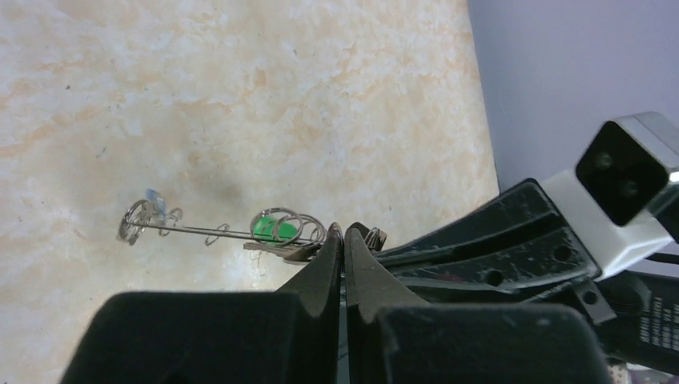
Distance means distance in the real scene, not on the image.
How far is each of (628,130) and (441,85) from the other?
427 millimetres

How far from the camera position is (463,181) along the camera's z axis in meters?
0.588

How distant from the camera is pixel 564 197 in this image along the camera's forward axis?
18.2 cm

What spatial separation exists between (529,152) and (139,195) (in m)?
0.639

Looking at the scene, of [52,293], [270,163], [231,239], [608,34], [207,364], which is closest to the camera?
[207,364]

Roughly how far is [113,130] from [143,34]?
91 millimetres

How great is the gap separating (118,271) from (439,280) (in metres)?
0.272

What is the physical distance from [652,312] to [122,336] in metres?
0.254

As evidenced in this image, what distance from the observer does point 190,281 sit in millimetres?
327

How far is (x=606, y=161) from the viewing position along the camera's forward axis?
0.546 feet

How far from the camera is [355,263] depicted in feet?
0.337

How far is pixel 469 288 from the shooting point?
16.1 centimetres

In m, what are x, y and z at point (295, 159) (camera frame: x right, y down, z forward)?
(-0.057, -0.037, 0.395)

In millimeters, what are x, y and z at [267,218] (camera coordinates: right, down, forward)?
(-82, 27, 367)

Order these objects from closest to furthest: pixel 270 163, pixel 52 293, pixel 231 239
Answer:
1. pixel 52 293
2. pixel 231 239
3. pixel 270 163

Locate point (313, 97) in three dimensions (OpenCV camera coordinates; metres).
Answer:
(-0.038, -0.113, 0.411)

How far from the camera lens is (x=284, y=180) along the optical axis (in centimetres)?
38.7

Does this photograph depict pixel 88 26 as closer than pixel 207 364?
No

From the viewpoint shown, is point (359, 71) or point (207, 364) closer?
point (207, 364)

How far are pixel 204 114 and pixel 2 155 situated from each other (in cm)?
15.1

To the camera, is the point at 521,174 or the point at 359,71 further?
the point at 521,174

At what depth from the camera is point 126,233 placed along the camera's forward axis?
296 mm

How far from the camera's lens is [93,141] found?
0.283m
